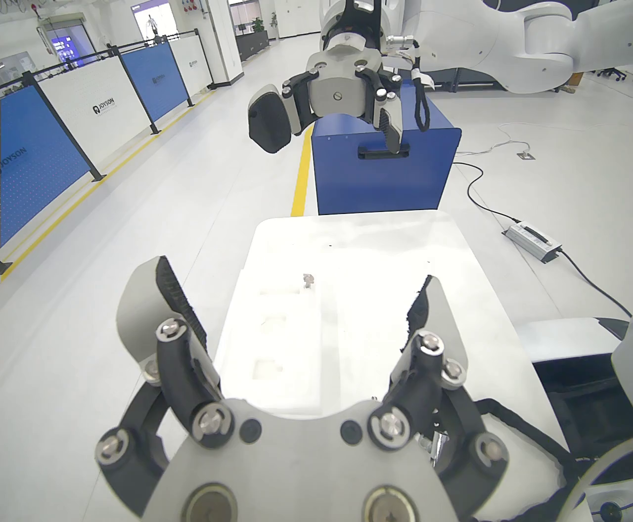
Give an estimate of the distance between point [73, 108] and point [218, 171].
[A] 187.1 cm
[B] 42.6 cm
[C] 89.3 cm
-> A
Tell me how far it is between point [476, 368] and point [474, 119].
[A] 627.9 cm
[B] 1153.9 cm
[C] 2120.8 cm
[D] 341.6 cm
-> D
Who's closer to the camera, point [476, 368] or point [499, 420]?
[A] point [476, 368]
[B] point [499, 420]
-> B
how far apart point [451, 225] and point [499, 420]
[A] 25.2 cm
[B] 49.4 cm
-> B
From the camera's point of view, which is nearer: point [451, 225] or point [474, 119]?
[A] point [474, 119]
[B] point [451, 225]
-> B
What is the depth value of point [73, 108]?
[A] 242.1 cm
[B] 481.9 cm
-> A
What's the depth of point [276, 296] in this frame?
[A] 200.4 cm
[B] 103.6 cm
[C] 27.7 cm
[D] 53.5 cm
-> D
